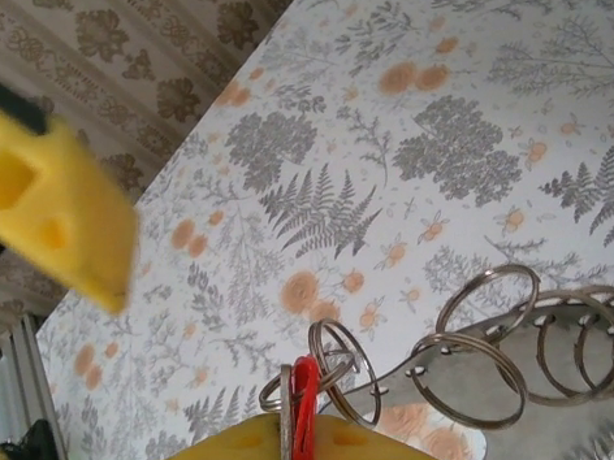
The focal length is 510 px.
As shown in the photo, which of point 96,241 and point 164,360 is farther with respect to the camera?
point 164,360

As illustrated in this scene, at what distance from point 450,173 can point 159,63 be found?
0.479 m

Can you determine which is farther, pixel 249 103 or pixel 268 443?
pixel 249 103

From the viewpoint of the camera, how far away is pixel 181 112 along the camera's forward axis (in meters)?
0.772

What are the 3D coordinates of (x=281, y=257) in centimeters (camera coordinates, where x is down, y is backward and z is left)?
(2.8, -50.1, 2.5)

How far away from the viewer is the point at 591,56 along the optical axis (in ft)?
1.332

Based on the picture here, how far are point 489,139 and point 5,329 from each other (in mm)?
741

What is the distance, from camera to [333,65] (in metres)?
0.597

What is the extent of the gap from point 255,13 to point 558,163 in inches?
21.37

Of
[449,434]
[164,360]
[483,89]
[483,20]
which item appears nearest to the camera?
[449,434]

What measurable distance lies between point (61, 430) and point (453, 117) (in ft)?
1.818

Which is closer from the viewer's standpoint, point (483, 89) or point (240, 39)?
point (483, 89)

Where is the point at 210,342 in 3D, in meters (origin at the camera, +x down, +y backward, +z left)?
(0.113, -0.504, 0.098)

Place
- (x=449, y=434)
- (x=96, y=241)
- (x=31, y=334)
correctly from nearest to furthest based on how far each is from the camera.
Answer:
(x=96, y=241) < (x=449, y=434) < (x=31, y=334)

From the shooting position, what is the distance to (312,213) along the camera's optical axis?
505 mm

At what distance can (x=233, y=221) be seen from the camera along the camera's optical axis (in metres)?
0.573

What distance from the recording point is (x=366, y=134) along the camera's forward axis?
513mm

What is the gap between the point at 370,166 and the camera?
48.9 cm

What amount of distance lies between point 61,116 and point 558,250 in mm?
625

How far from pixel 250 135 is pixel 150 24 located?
228 mm

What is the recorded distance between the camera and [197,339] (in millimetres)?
518

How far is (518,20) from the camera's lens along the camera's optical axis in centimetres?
46.7

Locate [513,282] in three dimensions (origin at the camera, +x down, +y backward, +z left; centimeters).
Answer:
(3.7, -35.7, -14.3)
